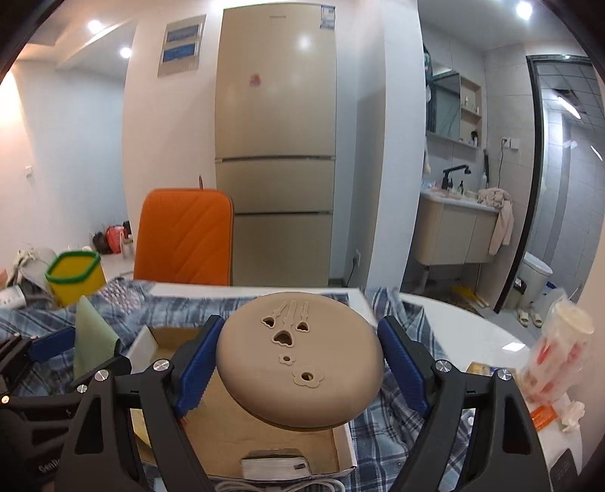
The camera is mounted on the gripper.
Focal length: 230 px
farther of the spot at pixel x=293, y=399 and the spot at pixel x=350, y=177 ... the spot at pixel x=350, y=177
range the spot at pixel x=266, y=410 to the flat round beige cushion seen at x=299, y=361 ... 2.4 centimetres
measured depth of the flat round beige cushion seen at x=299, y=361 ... 8.7 centimetres
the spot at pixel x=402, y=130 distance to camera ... 94.4 centimetres
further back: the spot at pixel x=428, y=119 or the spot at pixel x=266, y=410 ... the spot at pixel x=428, y=119
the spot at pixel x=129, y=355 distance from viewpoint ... 20.3 centimetres
